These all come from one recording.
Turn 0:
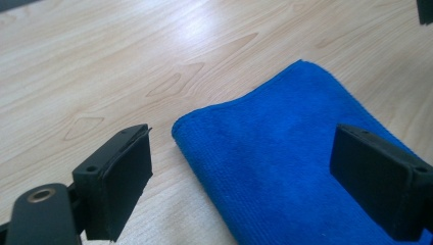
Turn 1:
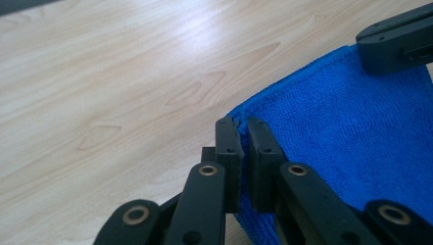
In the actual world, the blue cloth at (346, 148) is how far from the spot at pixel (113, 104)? 0.166 m
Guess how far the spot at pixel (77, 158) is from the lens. 0.150 m
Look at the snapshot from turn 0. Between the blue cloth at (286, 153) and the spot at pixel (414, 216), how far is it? 0.095 m
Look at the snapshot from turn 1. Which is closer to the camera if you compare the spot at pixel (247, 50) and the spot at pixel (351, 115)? the spot at pixel (351, 115)
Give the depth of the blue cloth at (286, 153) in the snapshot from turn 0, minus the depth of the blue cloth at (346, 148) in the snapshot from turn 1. 0.030 m
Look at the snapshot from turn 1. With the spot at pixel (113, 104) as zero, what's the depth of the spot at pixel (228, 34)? 0.054 m
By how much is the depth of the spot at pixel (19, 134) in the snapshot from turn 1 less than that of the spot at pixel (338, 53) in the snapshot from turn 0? 0.067 m
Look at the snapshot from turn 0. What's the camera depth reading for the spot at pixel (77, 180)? 0.062 m
